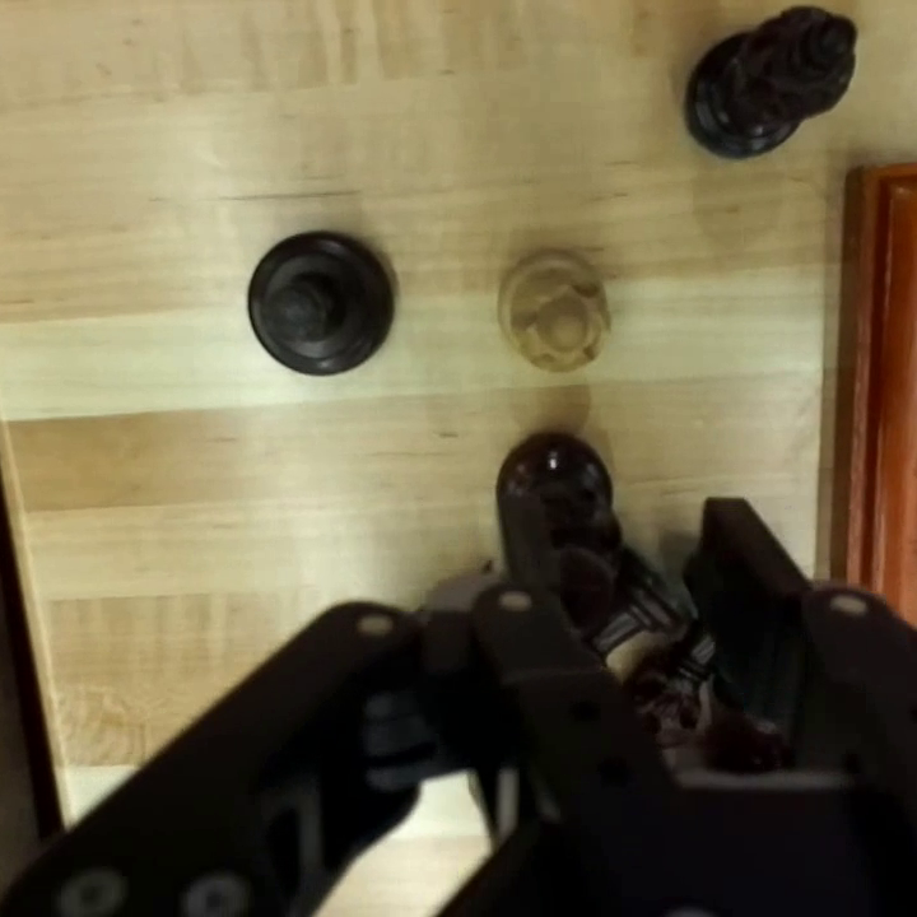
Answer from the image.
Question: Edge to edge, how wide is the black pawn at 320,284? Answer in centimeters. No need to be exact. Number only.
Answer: 3

